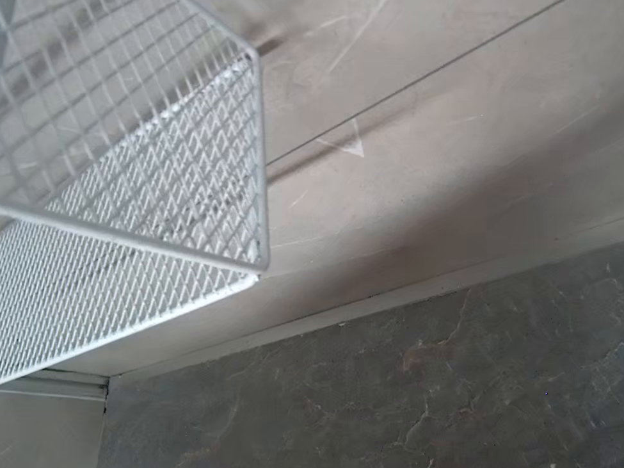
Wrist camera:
> I'd like the distance from the camera to the surface at (93, 401). Answer in centimetres.
86.9 cm.
> How far from the camera would you say the surface at (617, 171) is, in centimetres?
28.4 cm.
> please estimate depth for the surface at (257, 215)
Answer in centimetres.
17.8 cm.
> What's the depth to the surface at (206, 407), in centimetres?
62.0 cm.
> Next: the surface at (441, 178) or the surface at (223, 451), which is closer to the camera?
The surface at (441, 178).
